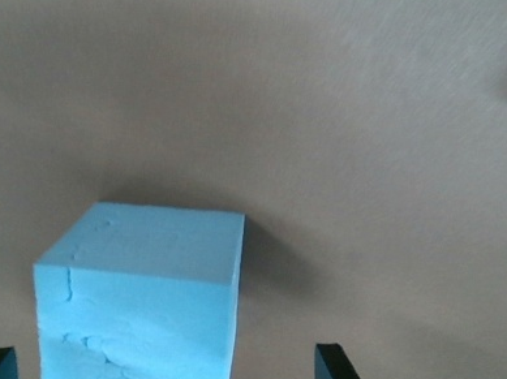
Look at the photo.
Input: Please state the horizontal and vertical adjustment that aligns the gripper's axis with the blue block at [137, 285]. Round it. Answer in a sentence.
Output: Lining the jaws up with the blue block at [137, 285] requires a translation of 1 cm to the left and 3 cm up.
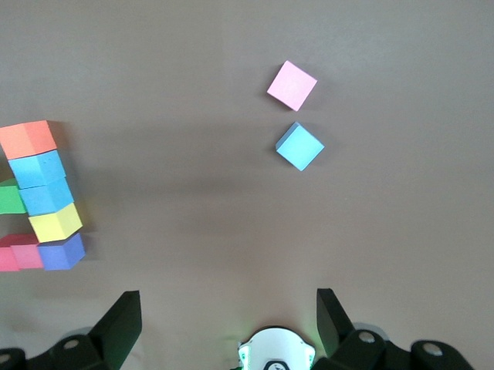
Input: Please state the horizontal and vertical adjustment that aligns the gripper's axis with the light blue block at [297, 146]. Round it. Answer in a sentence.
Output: Lining the jaws up with the light blue block at [297, 146] requires a translation of 10 cm to the right and 9 cm up.
